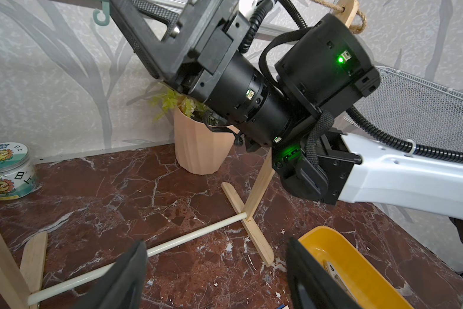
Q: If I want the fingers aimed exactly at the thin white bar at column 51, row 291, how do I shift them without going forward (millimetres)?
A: 253 left and 249 down
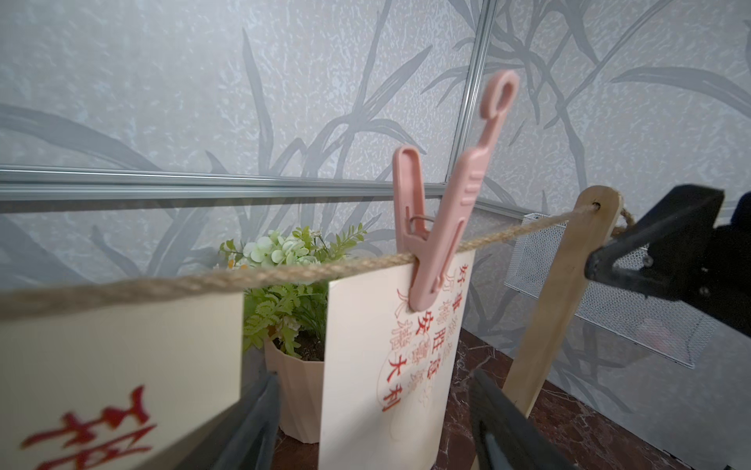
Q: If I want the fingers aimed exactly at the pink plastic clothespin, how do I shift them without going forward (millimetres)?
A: 20 right and 43 up
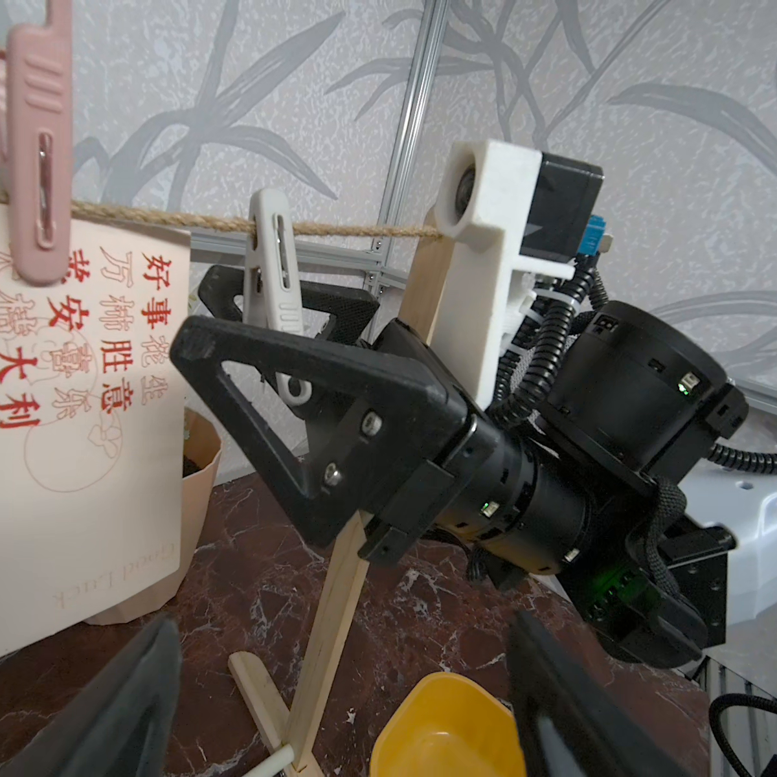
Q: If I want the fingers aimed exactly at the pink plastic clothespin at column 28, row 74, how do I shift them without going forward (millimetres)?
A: 76 left and 104 up
